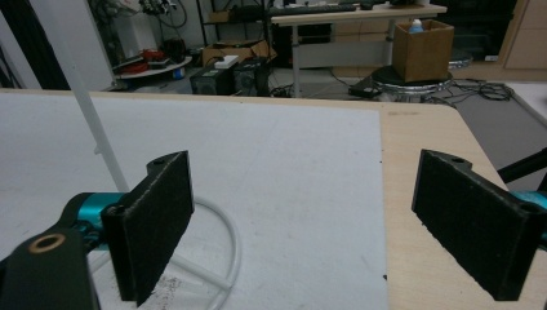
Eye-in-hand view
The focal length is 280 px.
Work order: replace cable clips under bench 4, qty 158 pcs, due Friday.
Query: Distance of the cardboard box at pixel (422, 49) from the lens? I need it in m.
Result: approximately 1.01 metres
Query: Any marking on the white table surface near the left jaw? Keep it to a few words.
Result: Dark smudges and specks
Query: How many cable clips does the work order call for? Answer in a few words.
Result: 158 pcs
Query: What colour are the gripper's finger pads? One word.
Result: Black
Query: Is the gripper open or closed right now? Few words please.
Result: Open, jaws wide apart
